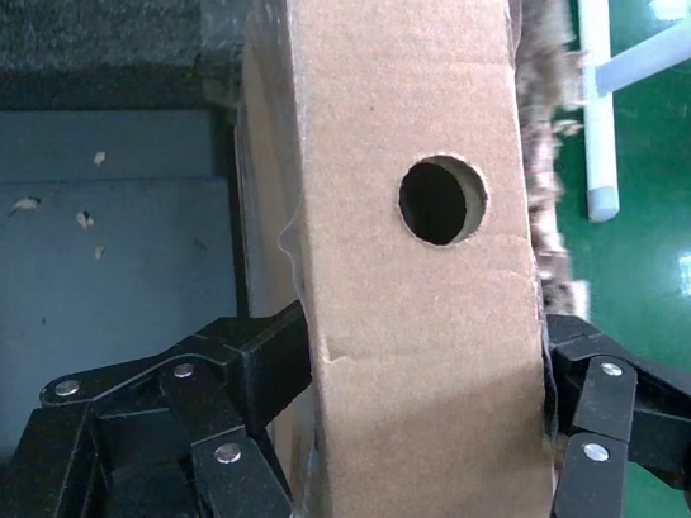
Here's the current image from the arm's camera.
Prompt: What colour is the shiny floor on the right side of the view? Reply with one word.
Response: Green

Prompt: is the camera less than 80 cm away from the spot at 91,231
(Y/N)
Response: Y

Prompt: Say the depth of the spot at 440,47.
Response: 12.0 cm

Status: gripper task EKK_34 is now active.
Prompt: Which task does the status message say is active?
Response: The active task is EKK_34.

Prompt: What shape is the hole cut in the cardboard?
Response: The hole is round.

Prompt: Am I right that the spot at 486,104 is closer to the camera than the spot at 164,503, or not? (Y/N)
Response: Y

Prompt: Determine whether the cardboard box at 402,91 or the spot at 42,63 is closer to the camera.
Response: The cardboard box at 402,91

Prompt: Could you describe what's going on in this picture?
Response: A black two-fingered gripper has its jaws on either side of a brown cardboard box with a hole in it. On the left is a dark grey surface with a few small pale scraps on it. On the right, there are white tubes and something brown and fluffy-looking above a glossy green floor.

